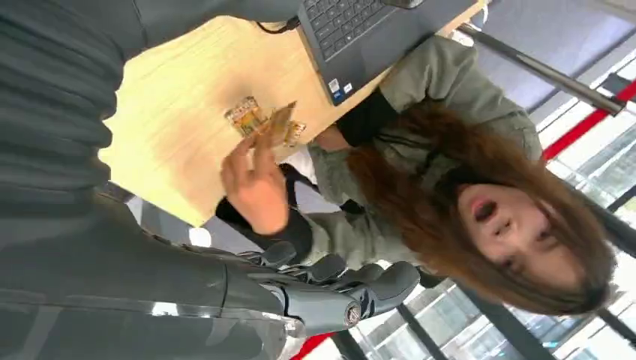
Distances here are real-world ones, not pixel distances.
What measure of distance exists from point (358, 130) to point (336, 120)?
0.053m

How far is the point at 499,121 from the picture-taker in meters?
0.603

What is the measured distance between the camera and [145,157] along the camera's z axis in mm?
468

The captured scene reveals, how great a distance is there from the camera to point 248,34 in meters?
0.436

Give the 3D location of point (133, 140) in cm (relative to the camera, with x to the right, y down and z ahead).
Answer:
(-25.4, -5.8, 44.1)

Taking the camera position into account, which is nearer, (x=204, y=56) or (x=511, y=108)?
(x=204, y=56)

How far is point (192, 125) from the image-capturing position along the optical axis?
0.479 meters

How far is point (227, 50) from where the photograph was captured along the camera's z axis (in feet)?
1.423

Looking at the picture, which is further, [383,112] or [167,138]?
[383,112]

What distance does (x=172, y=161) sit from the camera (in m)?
0.502

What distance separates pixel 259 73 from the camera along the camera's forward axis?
1.594 feet

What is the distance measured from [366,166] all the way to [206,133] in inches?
12.65

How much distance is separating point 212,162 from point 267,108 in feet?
0.428

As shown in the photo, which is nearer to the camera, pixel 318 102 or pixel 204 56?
pixel 204 56

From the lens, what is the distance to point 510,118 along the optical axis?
60.2 cm

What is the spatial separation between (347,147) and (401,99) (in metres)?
0.154

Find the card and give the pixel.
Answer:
(276, 124)

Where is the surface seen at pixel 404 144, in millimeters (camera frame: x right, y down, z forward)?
(178, -80, 669)
